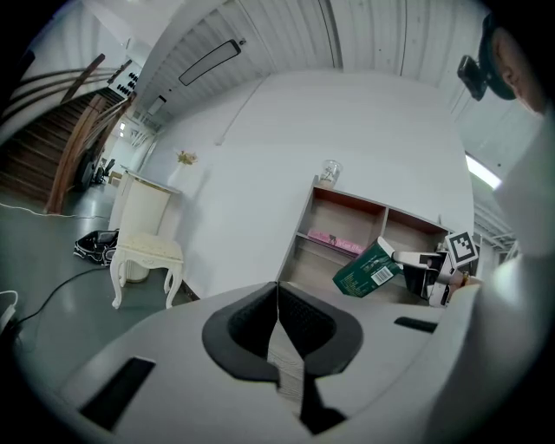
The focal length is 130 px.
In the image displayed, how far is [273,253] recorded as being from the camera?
2.196 feet

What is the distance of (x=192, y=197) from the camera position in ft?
3.469

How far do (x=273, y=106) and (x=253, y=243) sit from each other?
3.895 feet

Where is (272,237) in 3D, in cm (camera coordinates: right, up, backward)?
(-1.8, -9.4, -69.3)

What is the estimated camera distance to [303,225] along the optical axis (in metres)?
0.562

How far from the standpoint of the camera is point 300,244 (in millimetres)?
621

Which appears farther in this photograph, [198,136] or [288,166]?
[198,136]

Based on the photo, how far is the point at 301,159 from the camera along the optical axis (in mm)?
734

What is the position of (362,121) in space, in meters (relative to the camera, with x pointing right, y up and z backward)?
(0.555, 0.635, -0.639)

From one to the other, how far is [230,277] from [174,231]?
810 mm

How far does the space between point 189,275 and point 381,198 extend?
1355 mm

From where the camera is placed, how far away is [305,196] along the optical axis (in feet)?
2.210

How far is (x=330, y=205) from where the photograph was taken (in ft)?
2.017

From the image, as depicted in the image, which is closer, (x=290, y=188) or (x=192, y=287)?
(x=290, y=188)

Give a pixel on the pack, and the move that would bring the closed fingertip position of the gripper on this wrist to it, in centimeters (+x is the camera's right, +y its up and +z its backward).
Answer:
[368, 270], offset (20.4, -6.4, -14.1)

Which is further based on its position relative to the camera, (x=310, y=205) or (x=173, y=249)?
(x=173, y=249)

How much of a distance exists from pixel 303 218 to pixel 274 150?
565 mm

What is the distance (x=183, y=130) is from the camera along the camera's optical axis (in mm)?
1705
